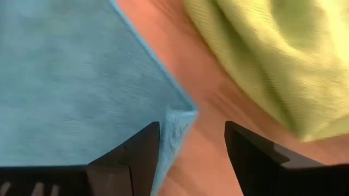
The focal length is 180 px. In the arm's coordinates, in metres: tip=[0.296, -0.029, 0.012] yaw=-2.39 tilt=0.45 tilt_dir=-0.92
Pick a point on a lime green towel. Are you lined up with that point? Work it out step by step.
Lime green towel: at (278, 65)
Spot straight below the gripper: (190, 126)
Gap right in the picture ≈ 0.049 m
Gap up in the picture ≈ 0.038 m
Picture right, in the arm's axes = (cos(yaw), sin(yaw)) = (cos(-2.39), sin(-2.39)) = (-0.731, -0.683)
Picture up, in the arm's axes = (-sin(yaw), cos(yaw)) = (0.683, -0.731)
Move = gap right · picture right + gap up · picture up = 0.049 · (-0.731, -0.683) + 0.038 · (0.683, -0.731) = (-0.010, -0.061) m
New position = tip + move = (0.296, -0.029) + (-0.010, -0.061) = (0.286, -0.090) m
Length of the move = √((-0.010)² + (-0.061)²) = 0.062 m
Lined up (within 0.02 m)? 0.062 ≥ 0.02, so no
